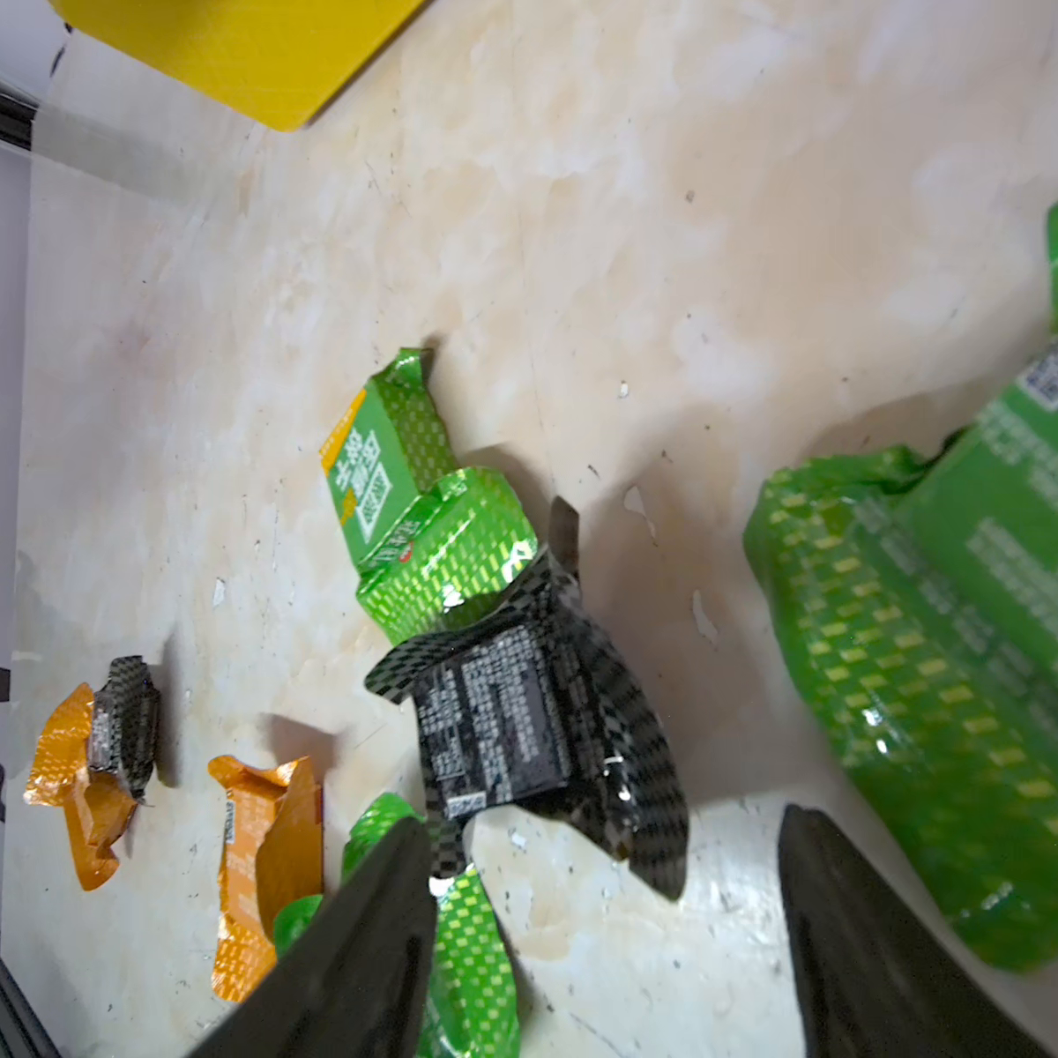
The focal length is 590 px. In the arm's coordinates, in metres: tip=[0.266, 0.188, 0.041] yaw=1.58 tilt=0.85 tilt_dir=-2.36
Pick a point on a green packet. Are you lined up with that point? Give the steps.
Green packet: pixel (1030, 600)
Spot straight below the gripper: (661, 818)
Gap right in the image ≈ 0.056 m
Gap up in the image ≈ 0.037 m
Image right, in the arm's axes = (cos(yaw), sin(yaw)) = (cos(1.58), sin(1.58)) = (-0.009, 1.000)
Image up, in the arm's axes = (-sin(yaw), cos(yaw)) = (-1.000, -0.009)
Move = gap right · image right + gap up · image up = 0.056 · (-0.009, 1.000) + 0.037 · (-1.000, -0.009) = (-0.038, 0.056) m
Target = tip + move = (0.266, 0.188) + (-0.038, 0.056) = (0.228, 0.244) m
Length of the move = √((-0.038)² + 0.056²) = 0.068 m
Lined up (within 0.02 m)? 0.068 ≥ 0.02, so no
